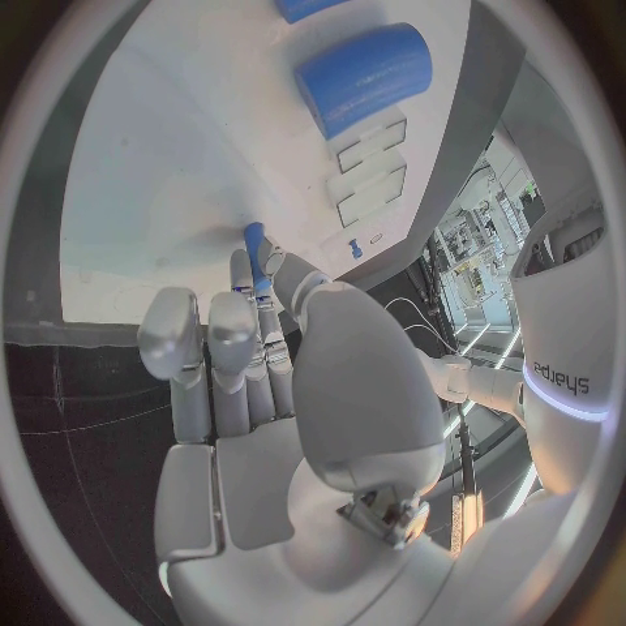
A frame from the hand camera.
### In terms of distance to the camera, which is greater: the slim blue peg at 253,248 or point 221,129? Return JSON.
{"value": "slim blue peg at 253,248"}

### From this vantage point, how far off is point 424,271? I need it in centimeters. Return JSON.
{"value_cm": 69.3}

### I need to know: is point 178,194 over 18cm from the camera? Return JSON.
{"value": false}

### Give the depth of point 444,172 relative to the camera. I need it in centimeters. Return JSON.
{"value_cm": 16.6}

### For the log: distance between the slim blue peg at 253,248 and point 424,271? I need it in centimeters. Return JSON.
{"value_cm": 81.8}

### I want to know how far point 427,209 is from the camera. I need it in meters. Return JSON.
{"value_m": 0.246}

